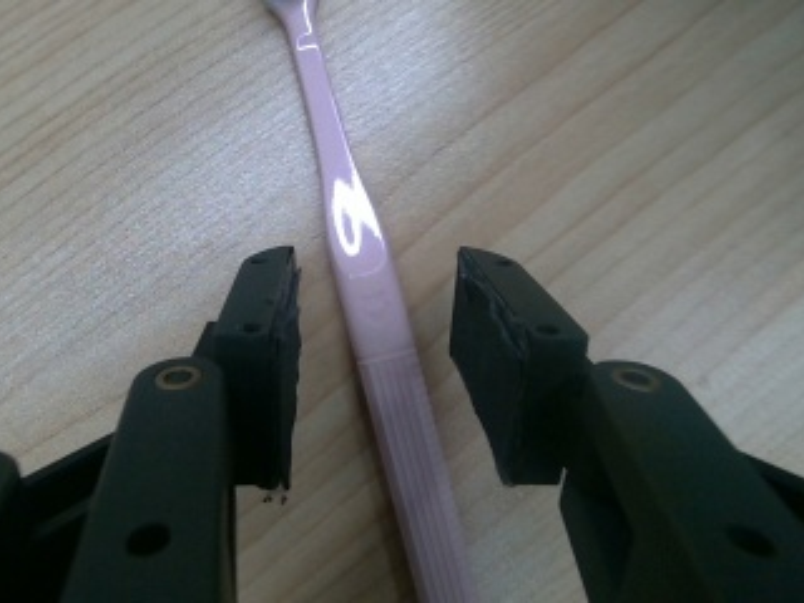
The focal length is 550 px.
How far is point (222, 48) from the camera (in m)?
0.12
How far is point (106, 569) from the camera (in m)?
0.05
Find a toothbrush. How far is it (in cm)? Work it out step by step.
Pixel: (365, 275)
Edges: (344, 306), (400, 292)
Span in the image = √((400 - 344)² + (306 - 292)²) = 58 px
Real span ≈ 1.2 cm
Distance from the camera = focal length × real span / span in the image = 550 × 1.2 / 58 = 11.4 cm
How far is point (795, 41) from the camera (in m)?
0.12
